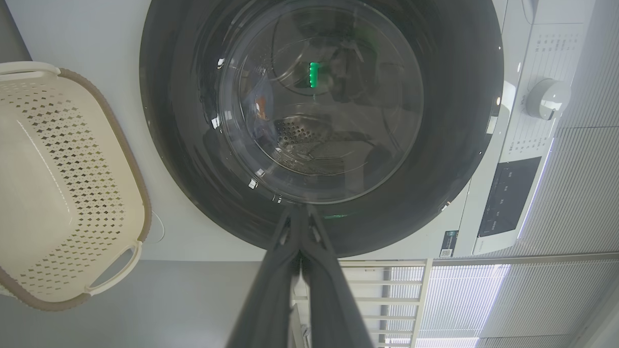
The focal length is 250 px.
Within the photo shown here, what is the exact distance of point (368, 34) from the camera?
1.096 ft

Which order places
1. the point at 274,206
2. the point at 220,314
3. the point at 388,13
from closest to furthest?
the point at 388,13
the point at 274,206
the point at 220,314

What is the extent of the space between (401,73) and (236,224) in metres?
0.346

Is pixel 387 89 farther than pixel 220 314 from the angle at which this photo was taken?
No

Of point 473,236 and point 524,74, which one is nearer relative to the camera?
point 524,74

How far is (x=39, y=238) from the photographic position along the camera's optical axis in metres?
0.375

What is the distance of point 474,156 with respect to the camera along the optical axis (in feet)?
1.138

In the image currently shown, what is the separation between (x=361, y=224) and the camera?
0.409 m

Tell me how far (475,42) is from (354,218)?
0.949ft

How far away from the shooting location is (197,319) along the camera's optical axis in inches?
31.70

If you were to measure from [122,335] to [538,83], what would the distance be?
90.5 centimetres

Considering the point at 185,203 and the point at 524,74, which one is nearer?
the point at 524,74

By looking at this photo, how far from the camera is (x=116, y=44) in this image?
34.6 cm

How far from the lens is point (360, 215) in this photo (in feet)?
1.343

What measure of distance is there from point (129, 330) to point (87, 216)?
298 millimetres

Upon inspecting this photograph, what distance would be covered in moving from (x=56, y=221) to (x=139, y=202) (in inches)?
5.54

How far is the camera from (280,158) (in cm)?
41.8

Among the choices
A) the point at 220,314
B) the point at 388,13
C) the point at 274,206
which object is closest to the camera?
the point at 388,13

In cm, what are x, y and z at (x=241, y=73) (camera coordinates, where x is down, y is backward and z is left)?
(-14.8, -36.5, 9.9)

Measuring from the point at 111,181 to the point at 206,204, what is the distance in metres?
0.190

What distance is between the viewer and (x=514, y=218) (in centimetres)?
44.9

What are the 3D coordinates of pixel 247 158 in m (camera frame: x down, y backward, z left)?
(-0.025, -0.413, 0.103)

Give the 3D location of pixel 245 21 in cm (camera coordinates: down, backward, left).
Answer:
(-20.3, -32.9, 8.4)
